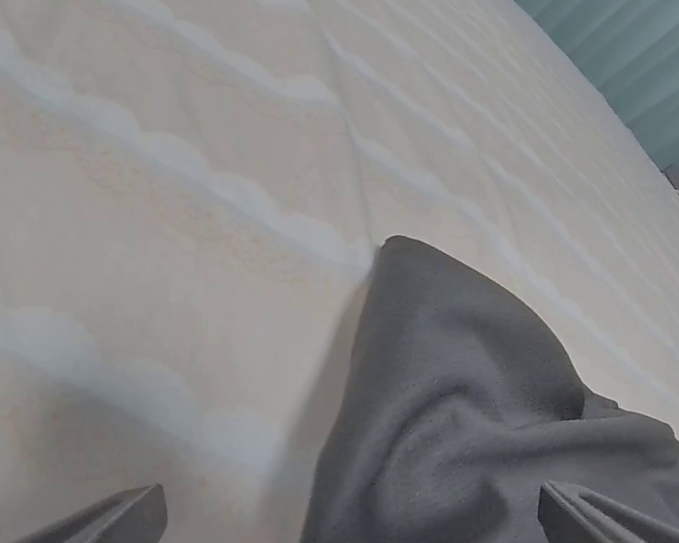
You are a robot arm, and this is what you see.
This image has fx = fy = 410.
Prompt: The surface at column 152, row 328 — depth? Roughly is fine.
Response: approximately 101 millimetres

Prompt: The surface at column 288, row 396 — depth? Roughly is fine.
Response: approximately 119 millimetres

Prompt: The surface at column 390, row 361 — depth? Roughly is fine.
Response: approximately 134 millimetres

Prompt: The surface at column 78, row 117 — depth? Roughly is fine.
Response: approximately 113 millimetres

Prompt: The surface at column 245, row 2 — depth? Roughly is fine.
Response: approximately 198 millimetres

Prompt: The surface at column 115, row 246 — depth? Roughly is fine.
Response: approximately 104 millimetres

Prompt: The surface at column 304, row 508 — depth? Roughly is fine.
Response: approximately 102 millimetres

